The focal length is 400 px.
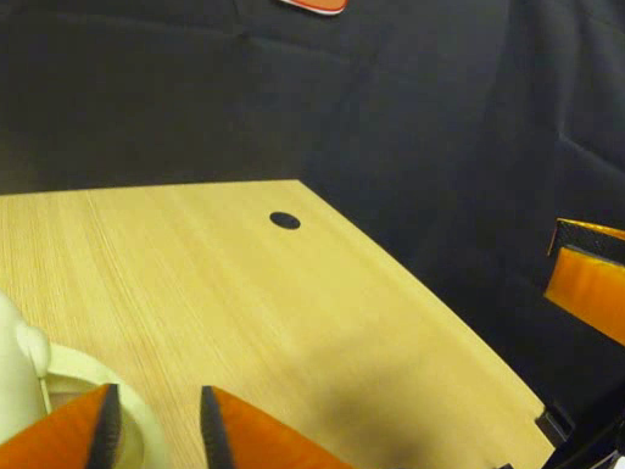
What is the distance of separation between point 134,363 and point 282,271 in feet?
0.84

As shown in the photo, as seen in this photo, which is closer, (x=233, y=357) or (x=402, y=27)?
(x=233, y=357)

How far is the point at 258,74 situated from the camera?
1.759ft

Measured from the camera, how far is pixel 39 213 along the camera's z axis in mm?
453

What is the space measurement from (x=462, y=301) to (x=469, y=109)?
50.0cm

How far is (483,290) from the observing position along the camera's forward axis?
2.612 ft

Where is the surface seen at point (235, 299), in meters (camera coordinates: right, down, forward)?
(-0.089, 0.088, 0.454)

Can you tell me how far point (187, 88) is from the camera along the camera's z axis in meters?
0.48

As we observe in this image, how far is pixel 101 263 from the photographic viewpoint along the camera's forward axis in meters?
0.42

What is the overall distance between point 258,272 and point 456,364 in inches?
12.68

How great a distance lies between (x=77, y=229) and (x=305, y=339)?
0.34 metres

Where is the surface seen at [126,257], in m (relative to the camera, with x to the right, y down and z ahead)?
(-0.230, 0.034, 0.444)

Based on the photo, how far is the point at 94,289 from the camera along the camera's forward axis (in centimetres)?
38.3

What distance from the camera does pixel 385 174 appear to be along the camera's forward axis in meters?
0.86

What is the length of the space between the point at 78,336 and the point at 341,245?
436 millimetres

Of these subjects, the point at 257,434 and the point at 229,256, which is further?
the point at 229,256

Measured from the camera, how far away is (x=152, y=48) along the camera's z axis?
41.8 cm

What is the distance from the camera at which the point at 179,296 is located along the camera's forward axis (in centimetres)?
42.2

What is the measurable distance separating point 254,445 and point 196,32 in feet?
1.68

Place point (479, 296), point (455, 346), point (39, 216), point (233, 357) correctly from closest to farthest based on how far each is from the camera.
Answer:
point (233, 357) → point (39, 216) → point (455, 346) → point (479, 296)

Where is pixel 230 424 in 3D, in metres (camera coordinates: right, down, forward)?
(-0.022, 0.073, 0.116)

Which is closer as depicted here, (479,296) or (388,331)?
(388,331)

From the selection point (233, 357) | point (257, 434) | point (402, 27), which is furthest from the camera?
point (402, 27)
